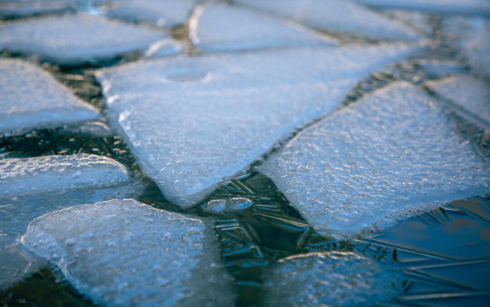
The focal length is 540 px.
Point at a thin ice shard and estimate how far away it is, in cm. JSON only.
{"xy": [227, 108], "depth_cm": 66.4}
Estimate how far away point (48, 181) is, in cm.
54.7
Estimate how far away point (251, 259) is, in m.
0.485
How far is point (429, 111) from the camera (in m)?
0.676
